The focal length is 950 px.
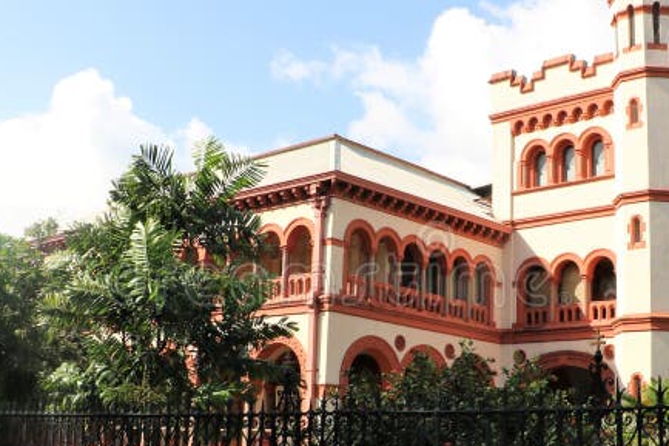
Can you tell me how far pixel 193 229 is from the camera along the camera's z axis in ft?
41.8

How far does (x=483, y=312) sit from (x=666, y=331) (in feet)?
17.3

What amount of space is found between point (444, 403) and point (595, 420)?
1119 mm

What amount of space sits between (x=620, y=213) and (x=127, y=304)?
17.9m

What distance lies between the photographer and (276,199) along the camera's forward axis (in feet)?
81.4

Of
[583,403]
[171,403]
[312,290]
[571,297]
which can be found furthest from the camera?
[571,297]

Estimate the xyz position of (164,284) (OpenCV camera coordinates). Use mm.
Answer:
(-2064, 750, 11520)

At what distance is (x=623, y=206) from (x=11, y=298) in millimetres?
16059

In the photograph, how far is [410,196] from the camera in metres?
25.4

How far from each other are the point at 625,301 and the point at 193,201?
53.4ft

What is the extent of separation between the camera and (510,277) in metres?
28.3

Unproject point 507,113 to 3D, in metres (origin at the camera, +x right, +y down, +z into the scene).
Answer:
(5.34, -3.36, 29.45)

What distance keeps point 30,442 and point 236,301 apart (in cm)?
354

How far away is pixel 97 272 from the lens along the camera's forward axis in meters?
12.6

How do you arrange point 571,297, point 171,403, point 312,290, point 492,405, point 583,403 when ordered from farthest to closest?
1. point 571,297
2. point 312,290
3. point 171,403
4. point 492,405
5. point 583,403

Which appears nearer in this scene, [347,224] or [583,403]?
[583,403]

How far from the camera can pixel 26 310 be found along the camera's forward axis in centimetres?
2058

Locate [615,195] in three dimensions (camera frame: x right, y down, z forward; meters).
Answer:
(7.83, -0.76, 26.50)

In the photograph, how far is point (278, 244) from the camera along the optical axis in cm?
2483

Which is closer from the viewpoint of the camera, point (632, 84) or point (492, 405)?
point (492, 405)

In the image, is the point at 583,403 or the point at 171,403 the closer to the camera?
the point at 583,403

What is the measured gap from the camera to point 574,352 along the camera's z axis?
2646 centimetres

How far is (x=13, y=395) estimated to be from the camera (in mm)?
20770
